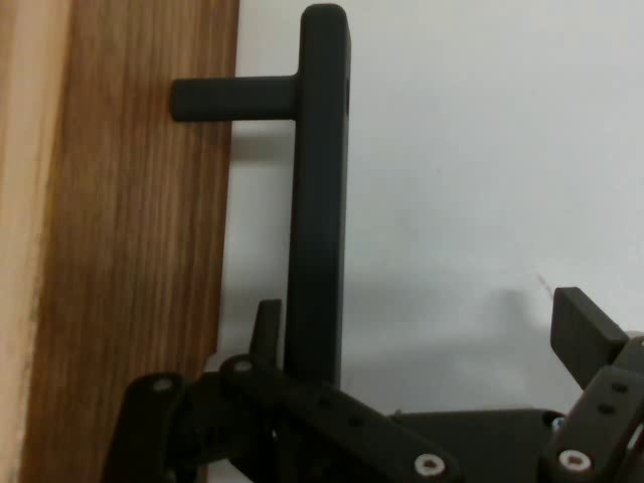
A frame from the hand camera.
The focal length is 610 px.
**distance from camera to the spot at (424, 156)?**
23 centimetres

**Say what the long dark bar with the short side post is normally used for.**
It is normally gripped to pull open a drawer or door.

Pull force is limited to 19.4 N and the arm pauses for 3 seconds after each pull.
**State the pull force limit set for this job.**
The pull force limit is 19.4 N.

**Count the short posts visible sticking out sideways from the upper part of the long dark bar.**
One

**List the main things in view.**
Black handle, wooden panel, white surface, black gripper

